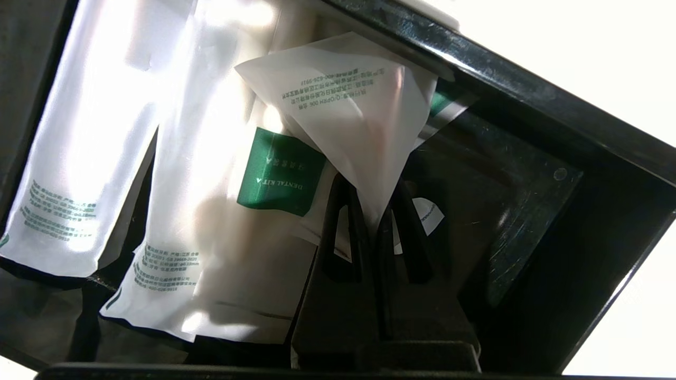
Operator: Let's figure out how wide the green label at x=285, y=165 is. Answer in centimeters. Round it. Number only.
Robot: 3
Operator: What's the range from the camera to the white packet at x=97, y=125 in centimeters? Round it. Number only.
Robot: 12
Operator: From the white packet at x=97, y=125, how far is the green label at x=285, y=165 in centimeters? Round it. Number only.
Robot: 7
